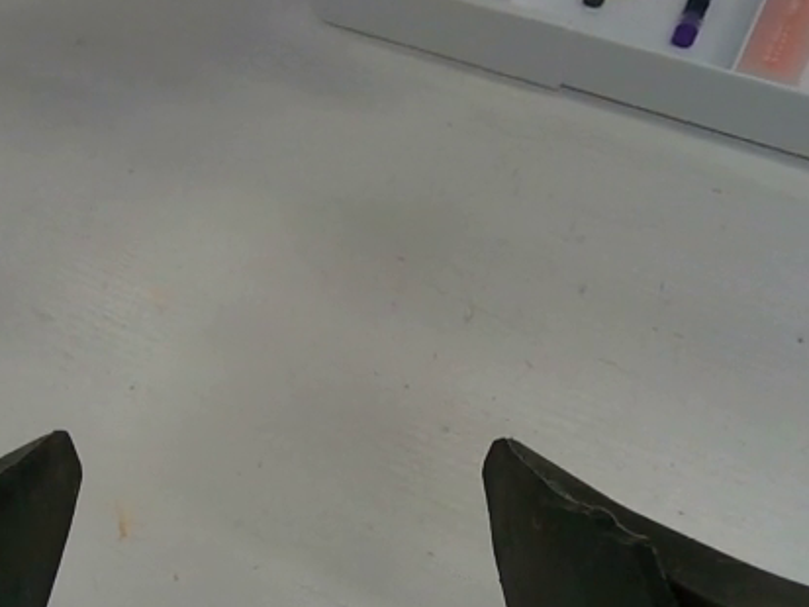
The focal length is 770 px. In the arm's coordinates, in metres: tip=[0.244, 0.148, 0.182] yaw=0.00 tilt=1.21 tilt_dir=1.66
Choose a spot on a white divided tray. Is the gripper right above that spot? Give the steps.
White divided tray: pixel (510, 16)
Where the gripper would land: (392, 540)
Gap right in the image ≈ 0.059 m
Gap up in the image ≈ 0.201 m
Image right, in the arm's axes = (cos(yaw), sin(yaw)) = (cos(0.00), sin(0.00)) = (1.000, 0.000)
Image up, in the arm's axes = (-sin(yaw), cos(yaw)) = (0.000, 1.000)
Move = gap right × image right + gap up × image up = 0.059 × (1.000, 0.000) + 0.201 × (0.000, 1.000) = (0.059, 0.201) m
Target = tip + move = (0.244, 0.148) + (0.059, 0.201) = (0.303, 0.349) m
Distance to move = √(0.059² + 0.201²) = 0.209 m
Lined up (within 0.02 m)? 0.209 ≥ 0.02, so no
